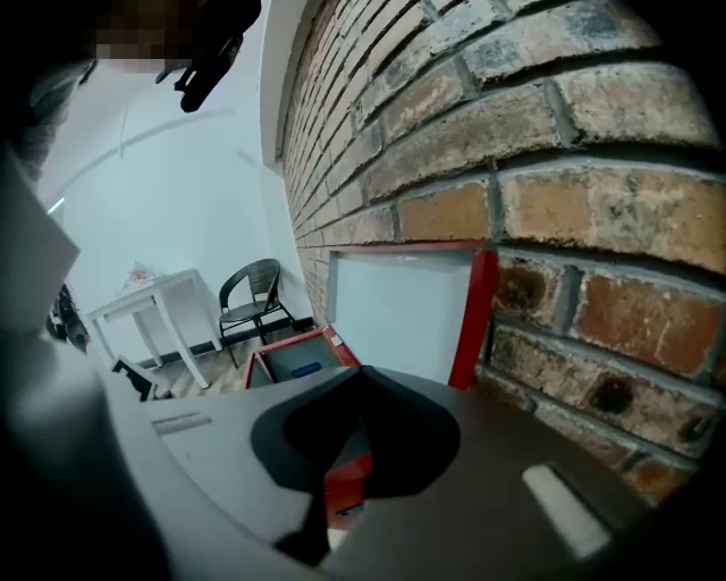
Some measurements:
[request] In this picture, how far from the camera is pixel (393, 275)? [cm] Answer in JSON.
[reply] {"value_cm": 22.9}
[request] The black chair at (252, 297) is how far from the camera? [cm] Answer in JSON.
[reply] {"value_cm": 125.6}
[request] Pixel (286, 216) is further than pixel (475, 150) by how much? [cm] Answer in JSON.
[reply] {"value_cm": 113.4}
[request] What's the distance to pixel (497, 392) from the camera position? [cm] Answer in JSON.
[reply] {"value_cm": 13.0}
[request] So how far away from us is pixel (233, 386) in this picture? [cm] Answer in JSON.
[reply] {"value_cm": 84.0}
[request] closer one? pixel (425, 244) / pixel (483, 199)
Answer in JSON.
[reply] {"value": "pixel (483, 199)"}
